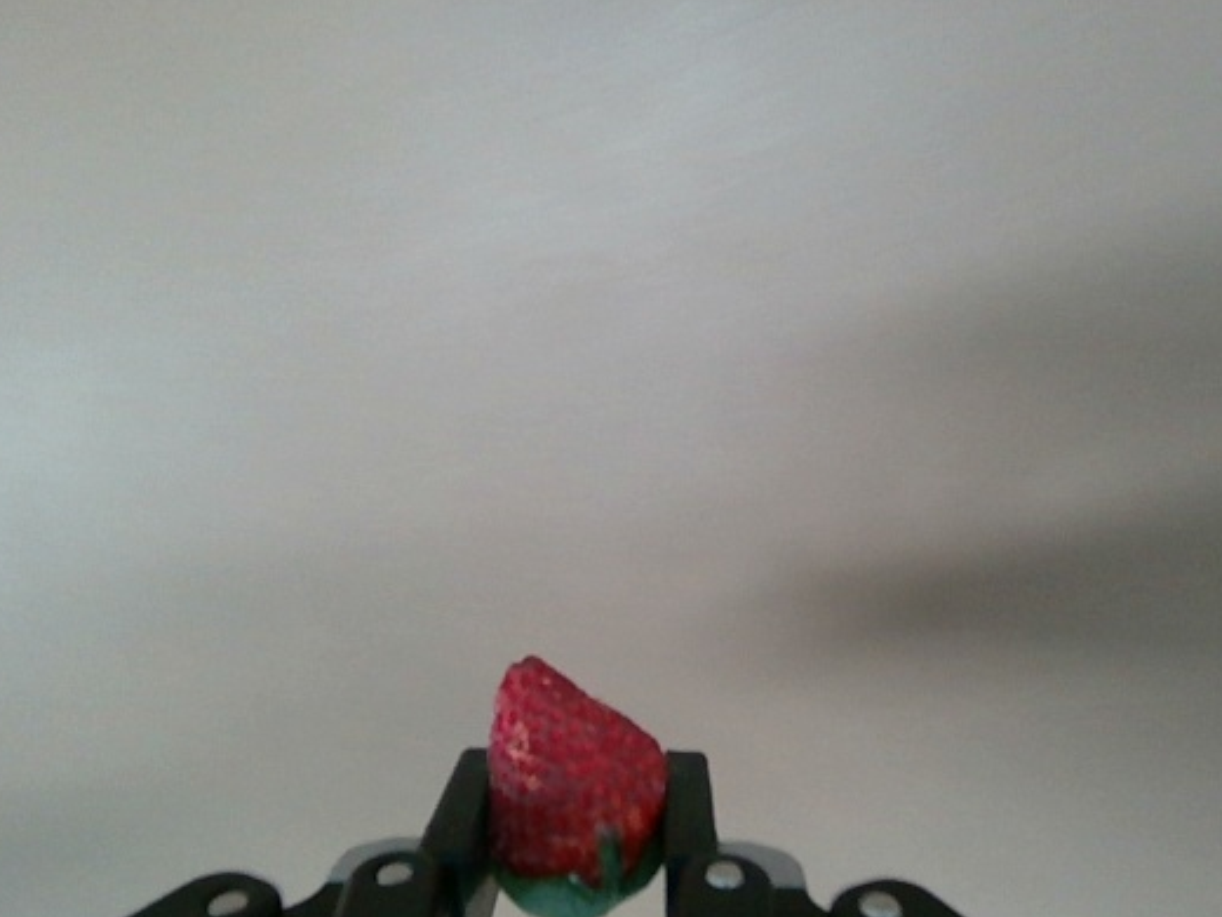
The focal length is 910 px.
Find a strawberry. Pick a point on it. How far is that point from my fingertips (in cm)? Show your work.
Where the fingertips would meet: pixel (587, 805), depth: about 16.4 cm
Strawberry: pixel (576, 770), depth: about 13.5 cm
Ahead = object depth - fingertip depth = 13.5 - 16.4 = -2.9 cm
Right of the fingertips: about 0.0 cm
Down from the fingertips: about -1.6 cm
Total distance = sqrt(ahead^2 + right^2 + down^2) = sqrt((-2.9)^2 + 0.0^2 + (-1.6)^2) = 3.3 cm
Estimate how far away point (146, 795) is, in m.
0.355
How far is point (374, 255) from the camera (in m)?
0.266
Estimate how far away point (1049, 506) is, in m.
0.236
